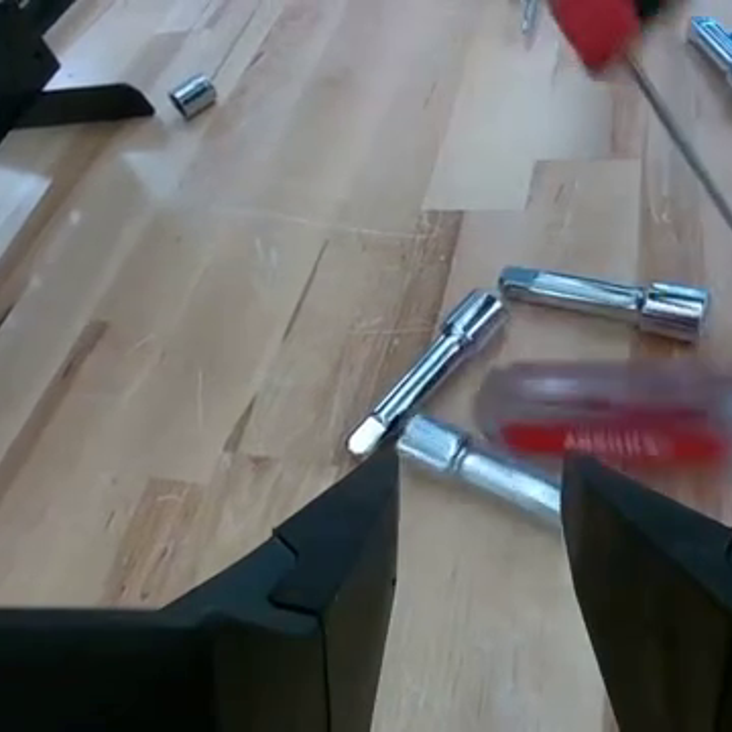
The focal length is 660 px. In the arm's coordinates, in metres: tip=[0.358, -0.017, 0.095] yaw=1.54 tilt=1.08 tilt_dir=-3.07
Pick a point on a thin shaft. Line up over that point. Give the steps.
Thin shaft: pixel (639, 72)
Where the gripper would land: (518, 655)
Offset right in the image ≈ 0.080 m
Offset up in the image ≈ 0.242 m
Image right, in the arm's axes = (cos(yaw), sin(yaw)) = (cos(1.54), sin(1.54)) = (0.031, 1.000)
Image up, in the arm's axes = (-sin(yaw), cos(yaw)) = (-1.000, 0.031)
Move = offset right · image right + offset up · image up = 0.080 · (0.031, 1.000) + 0.242 · (-1.000, 0.031) = (-0.240, 0.088) m
Goal = tip + move = (0.358, -0.017) + (-0.240, 0.088) = (0.118, 0.071) m
Distance to move = √((-0.240)² + 0.088²) = 0.256 m
Lined up already (within 0.02 m)? 0.256 ≥ 0.02, so no
